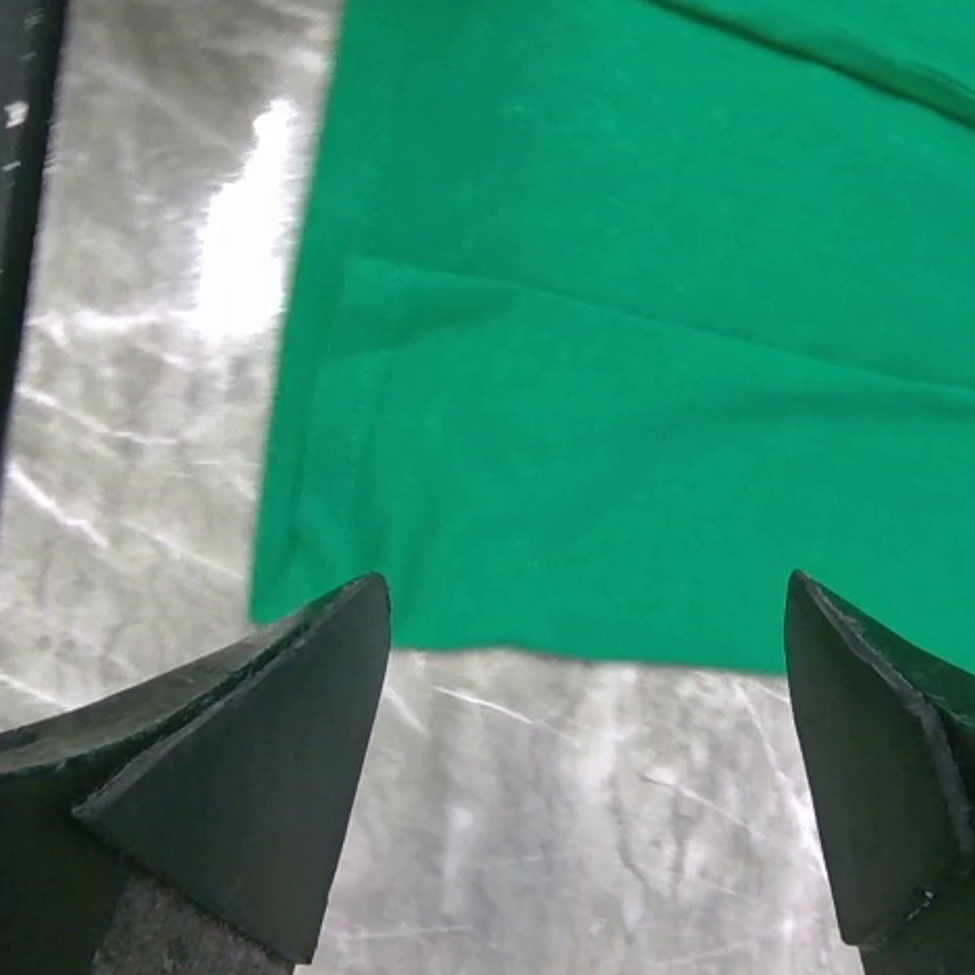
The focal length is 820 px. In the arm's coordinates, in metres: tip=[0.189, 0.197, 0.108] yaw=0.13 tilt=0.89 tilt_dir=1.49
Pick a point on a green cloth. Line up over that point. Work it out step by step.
Green cloth: at (699, 300)
Spot straight below the gripper: (514, 553)
Gap right in the picture ≈ 0.058 m
Gap up in the picture ≈ 0.078 m
Picture right, in the arm's axes = (cos(yaw), sin(yaw)) = (cos(0.13), sin(0.13)) = (0.992, 0.130)
Picture up, in the arm's axes = (-sin(yaw), cos(yaw)) = (-0.130, 0.992)
Move = gap right · picture right + gap up · picture up = 0.058 · (0.992, 0.130) + 0.078 · (-0.130, 0.992) = (0.047, 0.085) m
Target = tip + move = (0.189, 0.197) + (0.047, 0.085) = (0.236, 0.282) m
Distance to move = √(0.047² + 0.085²) = 0.097 m
Lined up already (within 0.02 m)? 0.097 ≥ 0.02, so no
